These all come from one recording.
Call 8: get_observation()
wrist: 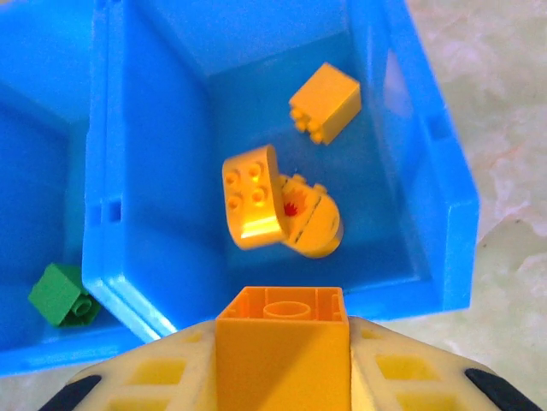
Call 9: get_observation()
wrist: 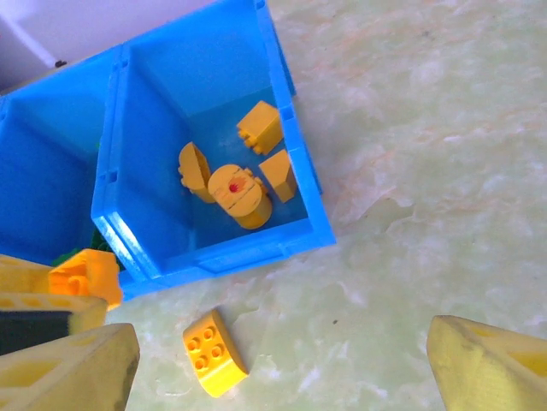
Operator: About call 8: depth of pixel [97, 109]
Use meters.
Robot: Roughly 0.173 metres.
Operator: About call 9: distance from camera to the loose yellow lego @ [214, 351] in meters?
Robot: Roughly 0.264 metres.
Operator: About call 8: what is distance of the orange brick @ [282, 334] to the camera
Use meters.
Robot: Roughly 0.076 metres.
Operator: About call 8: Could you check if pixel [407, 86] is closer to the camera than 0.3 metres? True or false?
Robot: True.
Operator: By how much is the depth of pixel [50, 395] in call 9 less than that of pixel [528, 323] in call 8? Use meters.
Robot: 0.129 metres.
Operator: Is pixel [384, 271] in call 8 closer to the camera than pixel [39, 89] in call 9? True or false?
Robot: True.
